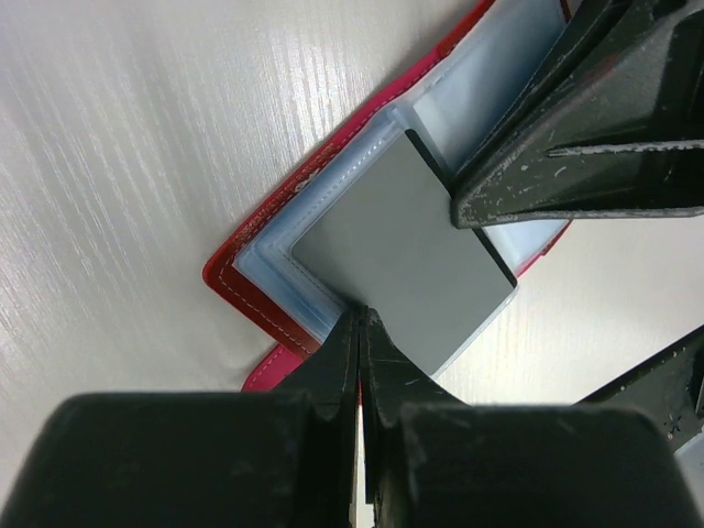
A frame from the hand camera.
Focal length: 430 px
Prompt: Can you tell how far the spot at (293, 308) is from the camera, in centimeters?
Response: 14.1 centimeters

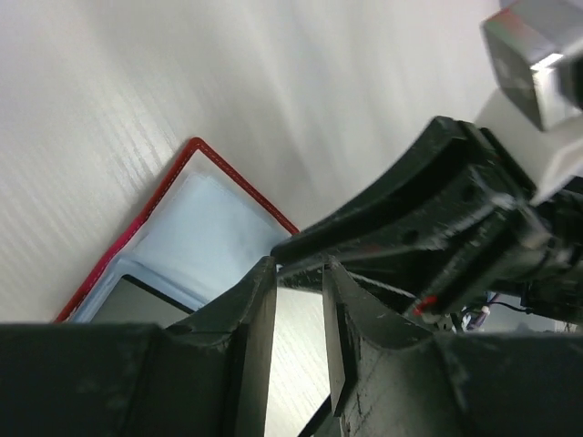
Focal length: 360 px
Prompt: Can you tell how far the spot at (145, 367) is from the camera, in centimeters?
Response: 3.6 centimeters

